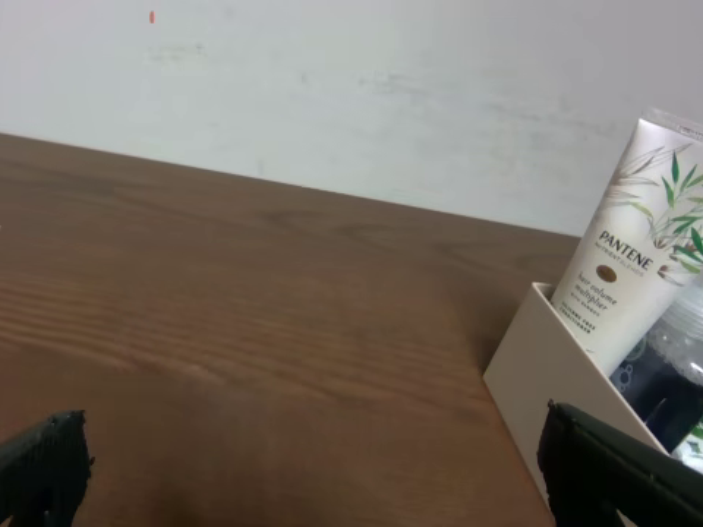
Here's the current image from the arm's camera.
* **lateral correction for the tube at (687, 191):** right
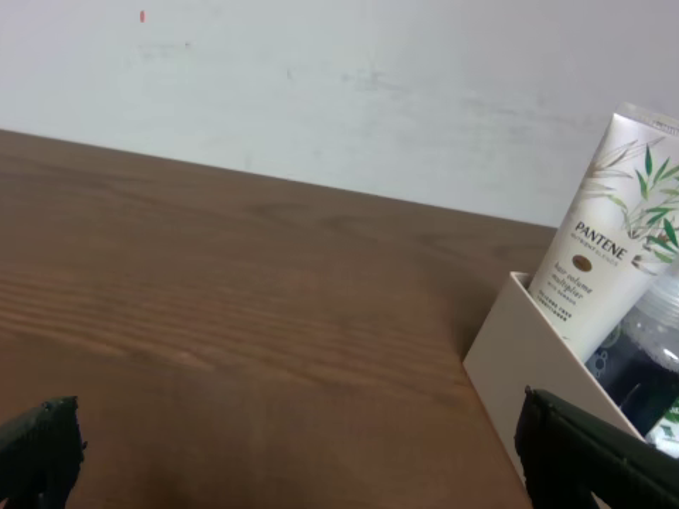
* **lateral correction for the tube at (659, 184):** right
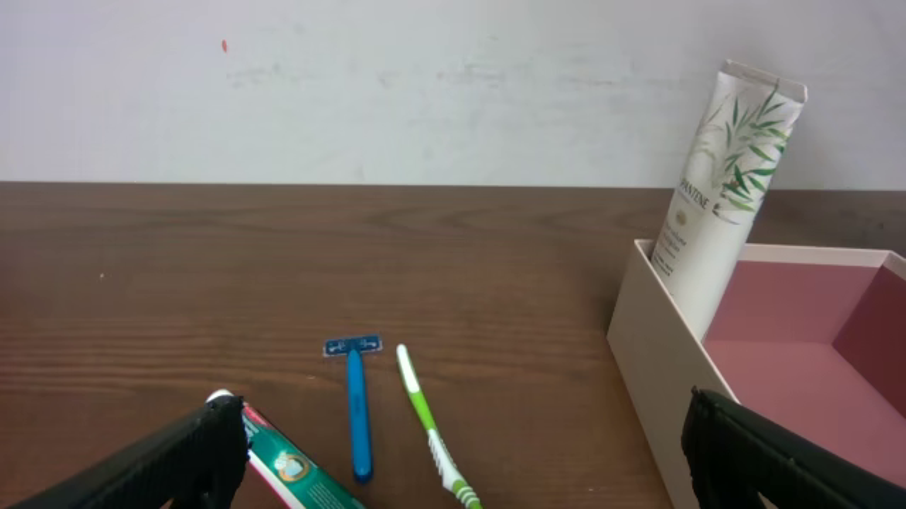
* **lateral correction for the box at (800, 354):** right
